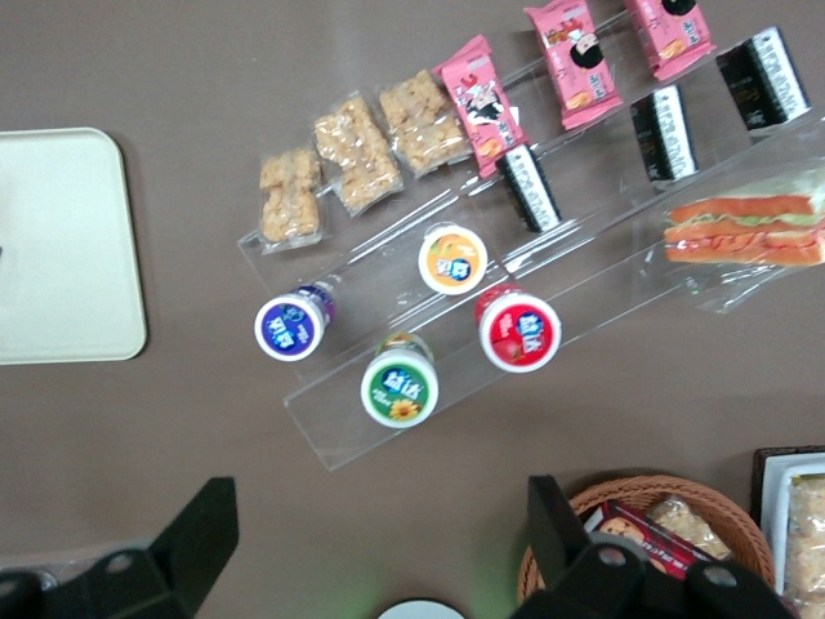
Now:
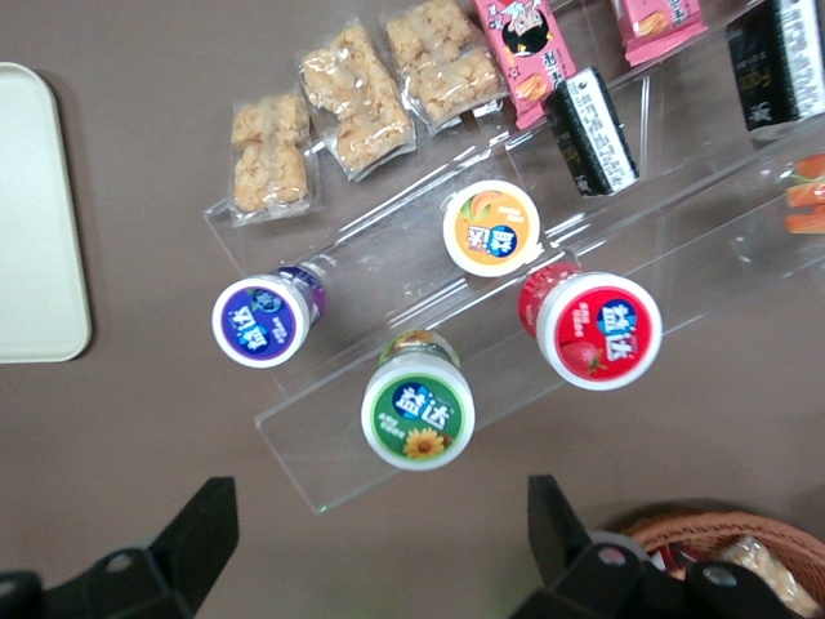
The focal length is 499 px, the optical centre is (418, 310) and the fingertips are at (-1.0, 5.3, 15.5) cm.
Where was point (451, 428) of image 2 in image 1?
[422, 399]
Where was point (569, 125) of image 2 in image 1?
[510, 184]
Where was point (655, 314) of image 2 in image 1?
[555, 320]
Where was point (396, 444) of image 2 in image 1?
[385, 410]
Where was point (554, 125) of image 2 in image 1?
[503, 180]
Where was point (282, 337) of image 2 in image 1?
[305, 338]
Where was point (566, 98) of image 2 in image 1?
[507, 166]
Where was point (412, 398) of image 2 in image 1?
[395, 378]
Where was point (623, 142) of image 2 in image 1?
[549, 195]
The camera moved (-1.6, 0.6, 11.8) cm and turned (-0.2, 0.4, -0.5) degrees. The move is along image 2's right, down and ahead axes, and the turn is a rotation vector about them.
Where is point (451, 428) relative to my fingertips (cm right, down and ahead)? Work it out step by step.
Match in image 1: (422, 399)
Lens distortion: small
Corrected for the turn = (422, 399) rotated by (0.2, -0.4, 0.5) degrees = (418, 397)
Parallax in x = 418 − 451 = -33 px
Pixels from centre = 418 − 418 = 0 px
Depth = (focal length × move right − pixels from centre × move ahead) ÷ parallax = (499 × (-1.6) − 0 × 11.8) ÷ (-33) = (-798.4 − 0) ÷ (-33) = -798.4 ÷ (-33) = 24.2 cm
Right of the camera = (x − centre x) × depth ÷ focal length = (451 − 418) × 24.2 ÷ 499 = 1.6 cm
Down from the camera = (y − centre y) × depth ÷ focal length = (428 − 310) × 24.2 ÷ 499 = 5.7 cm
From the fingertips = (right, down, depth) − fingertips = (1.6, 5.7, 24.2) − (-1.0, 5.3, 15.5) = (2.6, 0.4, 8.7) cm
Between the fingers? no
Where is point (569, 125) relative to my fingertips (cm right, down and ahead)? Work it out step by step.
Match in image 1: (510, 184)
Lens distortion: small
Corrected for the turn = (510, 184) rotated by (0.2, -0.4, 0.5) degrees = (508, 183)
Parallax in x = 508 − 569 = -61 px
Pixels from centre = 508 − 418 = 90 px
Depth = (focal length × move right − pixels from centre × move ahead) ÷ parallax = (499 × (-1.6) − 90 × 11.8) ÷ (-61) = (-798.4 − 1062) ÷ (-61) = -1860.4 ÷ (-61) = 30.5 cm
Right of the camera = (x − centre x) × depth ÷ focal length = (569 − 418) × 30.5 ÷ 499 = 9.2 cm
Down from the camera = (y − centre y) × depth ÷ focal length = (125 − 310) × 30.5 ÷ 499 = -11.3 cm
From the fingertips = (right, down, depth) − fingertips = (9.2, -11.3, 30.5) − (-1.0, 5.3, 15.5) = (10.2, -16.6, 15.0) cm
Between the fingers? no
